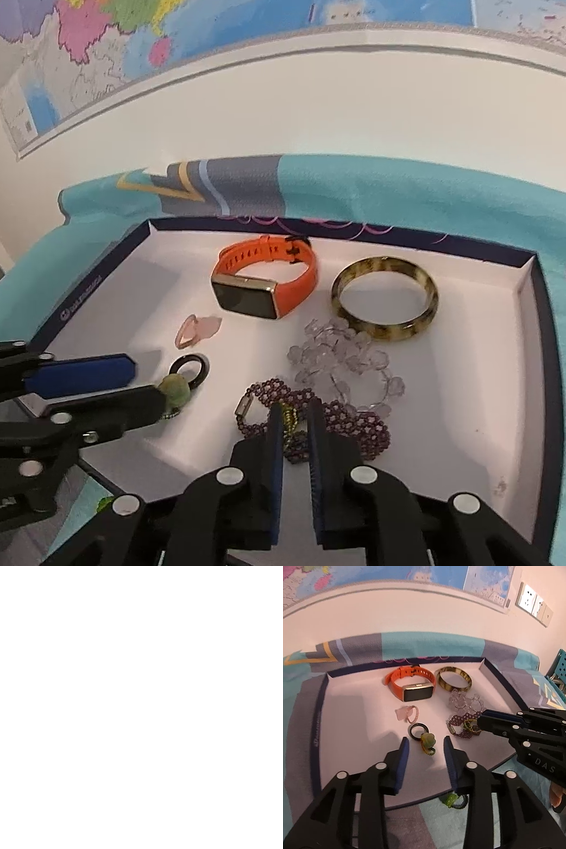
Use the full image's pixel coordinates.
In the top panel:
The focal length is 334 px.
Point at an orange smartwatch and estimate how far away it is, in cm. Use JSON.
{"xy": [263, 283], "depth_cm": 17.8}
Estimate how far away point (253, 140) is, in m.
0.272
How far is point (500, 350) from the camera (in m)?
0.151
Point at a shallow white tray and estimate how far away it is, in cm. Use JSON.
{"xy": [481, 389], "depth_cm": 14.0}
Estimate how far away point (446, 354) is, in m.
0.157
